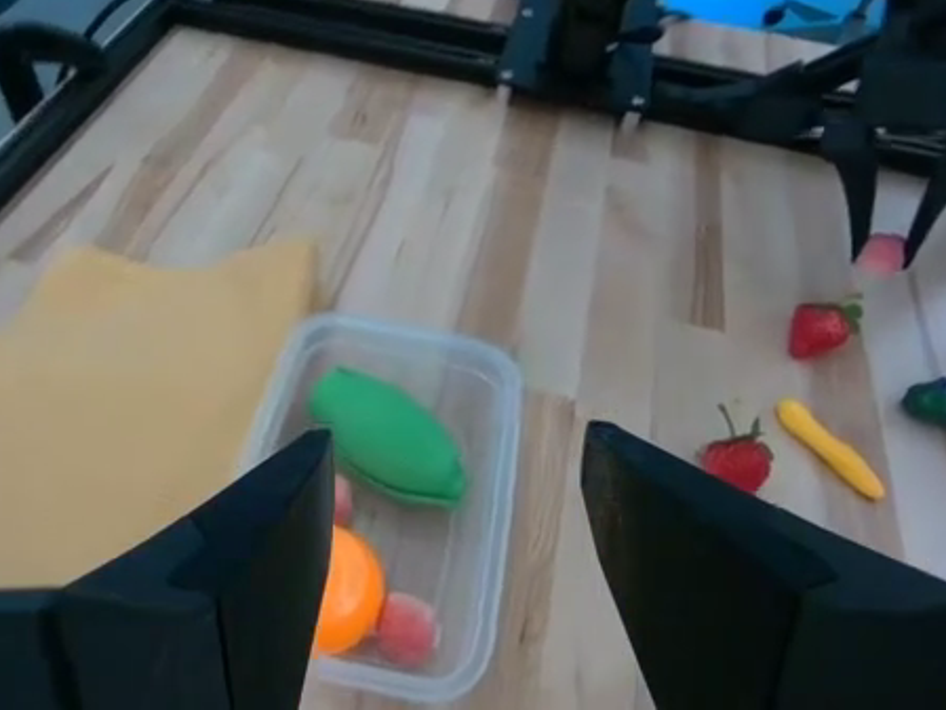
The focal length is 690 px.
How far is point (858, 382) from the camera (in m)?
0.419
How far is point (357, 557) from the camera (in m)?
0.290
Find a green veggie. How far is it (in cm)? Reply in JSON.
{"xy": [397, 454], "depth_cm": 33.0}
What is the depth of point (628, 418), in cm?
39.5
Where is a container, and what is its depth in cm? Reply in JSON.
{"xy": [439, 548], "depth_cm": 34.1}
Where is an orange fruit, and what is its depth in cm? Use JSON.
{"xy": [355, 582], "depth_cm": 28.3}
